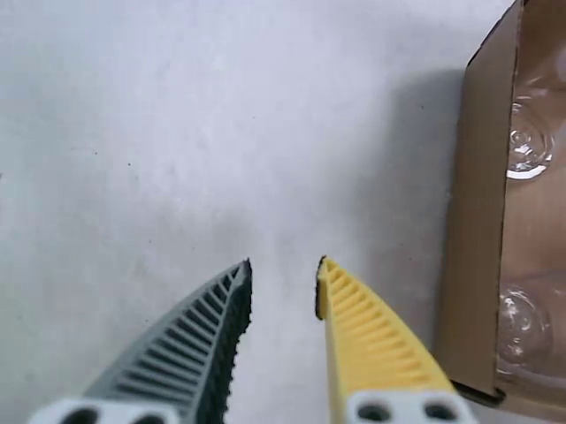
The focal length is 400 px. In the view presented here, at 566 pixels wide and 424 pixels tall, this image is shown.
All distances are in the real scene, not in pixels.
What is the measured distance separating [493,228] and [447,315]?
0.04m

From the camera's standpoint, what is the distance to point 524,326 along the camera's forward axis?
0.16 metres

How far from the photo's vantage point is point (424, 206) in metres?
0.18

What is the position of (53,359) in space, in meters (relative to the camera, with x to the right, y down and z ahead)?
(-0.092, 0.059, 0.161)

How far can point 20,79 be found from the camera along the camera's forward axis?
0.633 feet

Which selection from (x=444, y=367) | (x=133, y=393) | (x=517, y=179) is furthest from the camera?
(x=517, y=179)

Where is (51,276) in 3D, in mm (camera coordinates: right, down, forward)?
(-98, 27, 169)

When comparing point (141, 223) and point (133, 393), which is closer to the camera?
point (133, 393)

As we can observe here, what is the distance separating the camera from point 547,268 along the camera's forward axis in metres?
0.17

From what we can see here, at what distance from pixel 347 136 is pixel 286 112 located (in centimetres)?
3.1

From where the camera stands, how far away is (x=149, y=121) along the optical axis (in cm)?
18.8

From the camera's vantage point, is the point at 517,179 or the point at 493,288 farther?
the point at 517,179

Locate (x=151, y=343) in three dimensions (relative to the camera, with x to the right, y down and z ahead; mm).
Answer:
(-30, 30, 93)

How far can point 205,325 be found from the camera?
0.331ft

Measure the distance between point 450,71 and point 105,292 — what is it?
18.8 cm

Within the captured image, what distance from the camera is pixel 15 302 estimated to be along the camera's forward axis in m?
0.17

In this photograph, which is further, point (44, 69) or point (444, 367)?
point (44, 69)

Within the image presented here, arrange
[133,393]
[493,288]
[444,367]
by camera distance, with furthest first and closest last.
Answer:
[444,367] > [493,288] > [133,393]

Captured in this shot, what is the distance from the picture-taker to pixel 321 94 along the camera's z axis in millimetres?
191

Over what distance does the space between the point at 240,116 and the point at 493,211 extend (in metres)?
0.11

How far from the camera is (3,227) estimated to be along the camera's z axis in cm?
17.5

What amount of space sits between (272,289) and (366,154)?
0.245 feet

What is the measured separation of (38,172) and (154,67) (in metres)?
0.07
